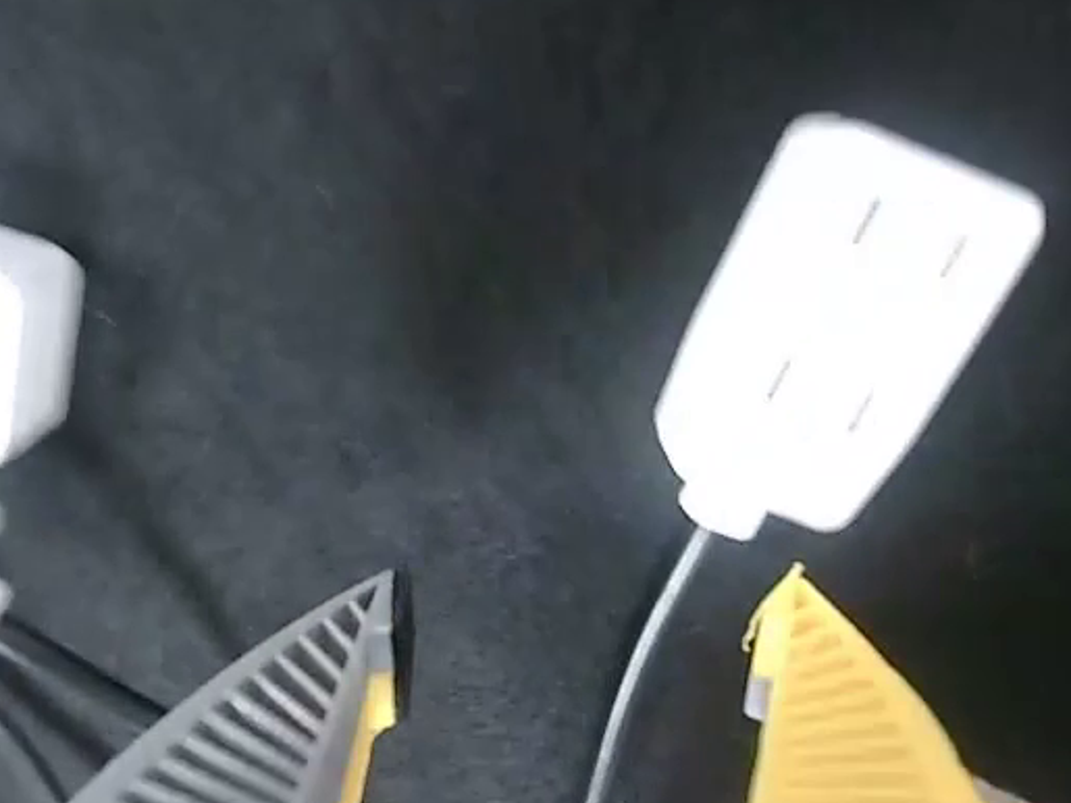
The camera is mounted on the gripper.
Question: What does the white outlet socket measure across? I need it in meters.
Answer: 0.032 m.

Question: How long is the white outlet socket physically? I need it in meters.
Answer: 0.055 m.

